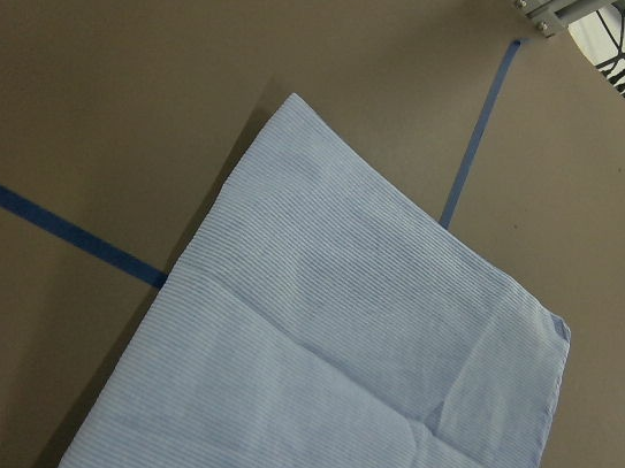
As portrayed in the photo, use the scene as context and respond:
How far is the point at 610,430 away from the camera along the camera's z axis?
500 millimetres

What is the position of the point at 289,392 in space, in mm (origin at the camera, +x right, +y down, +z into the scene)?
(-15, 102, 343)

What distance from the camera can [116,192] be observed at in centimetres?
31.7

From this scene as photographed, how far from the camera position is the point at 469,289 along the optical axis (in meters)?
0.434

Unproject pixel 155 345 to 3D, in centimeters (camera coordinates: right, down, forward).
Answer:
(-8.9, 6.4, 30.8)

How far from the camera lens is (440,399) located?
0.403 m

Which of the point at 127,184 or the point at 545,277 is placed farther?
the point at 545,277

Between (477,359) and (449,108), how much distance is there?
0.209 meters

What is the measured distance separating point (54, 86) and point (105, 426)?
0.192 metres

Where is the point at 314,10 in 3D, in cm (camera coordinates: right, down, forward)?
(0.2, -16.4, 39.7)

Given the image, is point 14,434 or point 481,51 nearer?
point 14,434

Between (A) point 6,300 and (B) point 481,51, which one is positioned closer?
(A) point 6,300

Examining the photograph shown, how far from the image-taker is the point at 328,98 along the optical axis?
0.394 metres

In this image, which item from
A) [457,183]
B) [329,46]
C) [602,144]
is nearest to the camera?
[329,46]

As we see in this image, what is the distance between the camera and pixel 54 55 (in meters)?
0.311

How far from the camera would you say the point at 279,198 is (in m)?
0.365

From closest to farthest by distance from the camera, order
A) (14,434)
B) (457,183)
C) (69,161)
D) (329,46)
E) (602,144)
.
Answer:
(14,434) → (69,161) → (329,46) → (457,183) → (602,144)

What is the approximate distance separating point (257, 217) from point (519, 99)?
0.290 metres

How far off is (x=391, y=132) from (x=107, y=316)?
24.4 centimetres

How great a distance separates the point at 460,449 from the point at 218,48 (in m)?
0.340

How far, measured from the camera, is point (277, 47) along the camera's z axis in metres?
0.379

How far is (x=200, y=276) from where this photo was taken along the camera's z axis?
0.331 m

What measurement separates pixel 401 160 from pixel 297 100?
95mm
